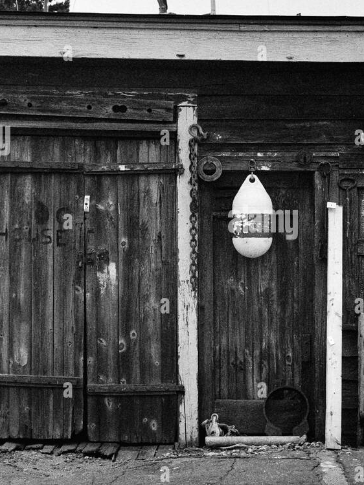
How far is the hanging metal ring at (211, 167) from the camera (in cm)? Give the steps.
Edges: (196, 169), (222, 169)
Physical span ≈ 22.1 cm
Apparent span = 222 - 196 = 26 px
Focal length ≈ 740 px
Depth = focal length · physical span / apparent span = 740 · 22.1 / 26 = 629.0 cm
